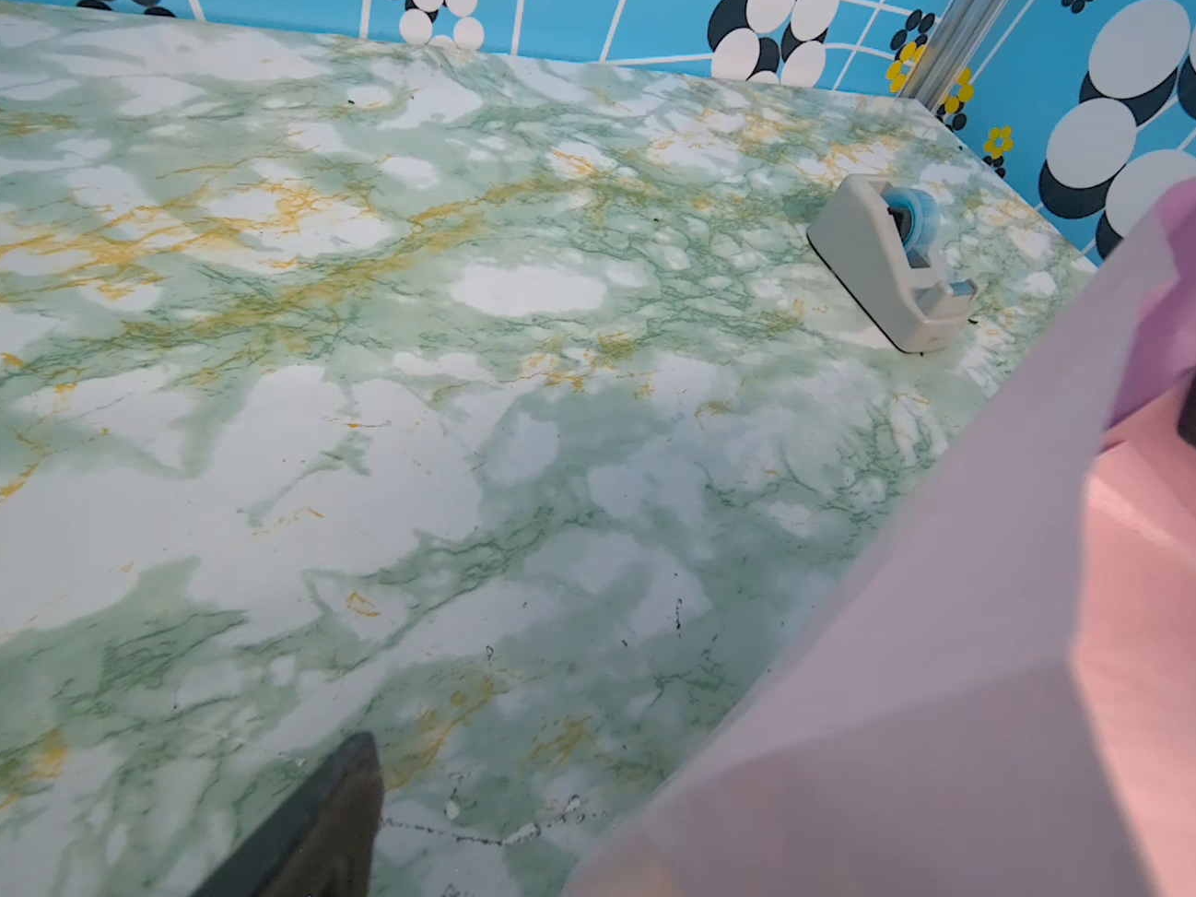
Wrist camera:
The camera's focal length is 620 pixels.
(1) Longest side of the small white-grey tape dispenser — how long? No need to be exact. Tell me briefly.
Solution: That's around 0.12 meters.
(2) What distance separates the small white-grey tape dispenser at <874, 226> from the pale pink paper at <893, 841>? No need to be exact. Tell me briefly.
Solution: They're about 0.39 meters apart.
(3) Can you tell how far the pale pink paper at <893, 841> is from the camera? No need to be exact. Tell me briefly.
Solution: The depth is 0.07 meters.
